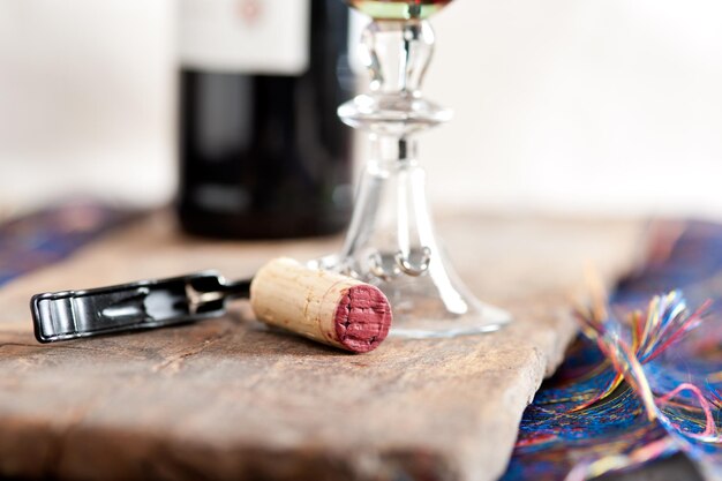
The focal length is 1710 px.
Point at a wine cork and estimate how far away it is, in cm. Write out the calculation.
Pixel: (321, 306)
Edges: (252, 283), (388, 328)
Size in pixels = √((388 − 252)² + (328 − 283)²) = 143 px
True size ≈ 4.9 cm
Distance from the camera = focal length × true size ÷ size in pixels = 1710 × 4.9 ÷ 143 = 58.6 cm
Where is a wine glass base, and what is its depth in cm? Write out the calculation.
Pixel: (429, 303)
Edges: (309, 264), (503, 327)
Size in pixels = √((503 − 309)² + (327 − 264)²) = 204 px
True size ≈ 7.5 cm
Distance from the camera = focal length × true size ÷ size in pixels = 1710 × 7.5 ÷ 204 = 62.9 cm
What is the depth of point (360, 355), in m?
0.586
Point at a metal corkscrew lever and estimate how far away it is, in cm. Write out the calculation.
Pixel: (132, 306)
Edges: (32, 320), (249, 290)
Size in pixels = √((249 − 32)² + (320 − 290)²) = 219 px
True size ≈ 7.8 cm
Distance from the camera = focal length × true size ÷ size in pixels = 1710 × 7.8 ÷ 219 = 60.9 cm
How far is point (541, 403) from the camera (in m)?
0.583
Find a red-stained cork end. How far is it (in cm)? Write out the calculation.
Pixel: (362, 318)
Edges: (356, 352), (368, 285)
Size in pixels = √((368 − 356)² + (352 − 285)²) = 68 px
True size ≈ 2.3 cm
Distance from the camera = focal length × true size ÷ size in pixels = 1710 × 2.3 ÷ 68 = 57.8 cm
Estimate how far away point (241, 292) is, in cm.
64.5
